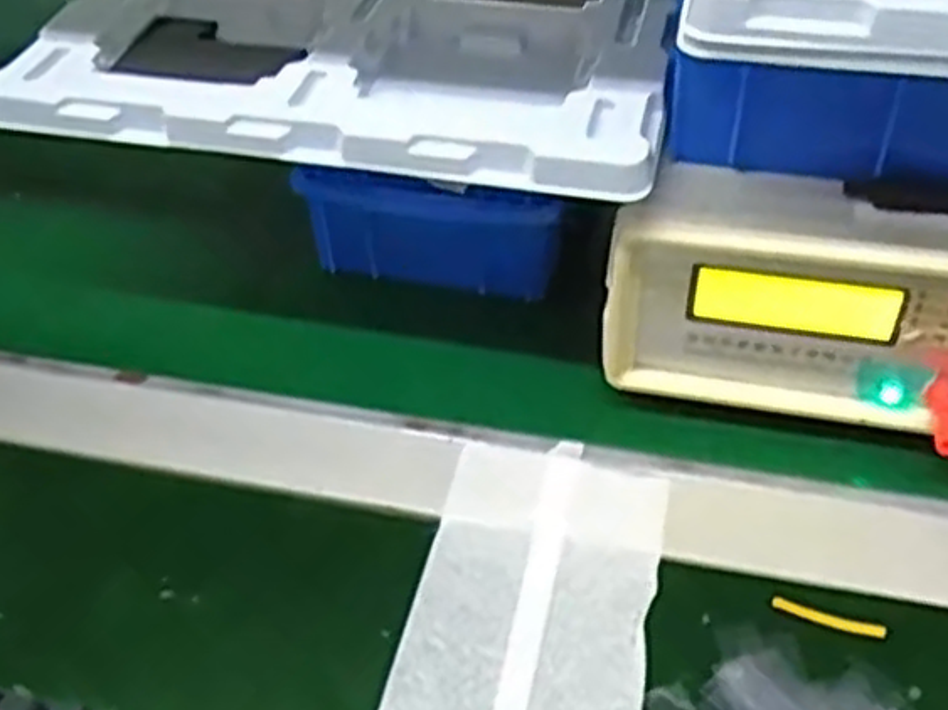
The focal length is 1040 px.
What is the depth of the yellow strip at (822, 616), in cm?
38.7
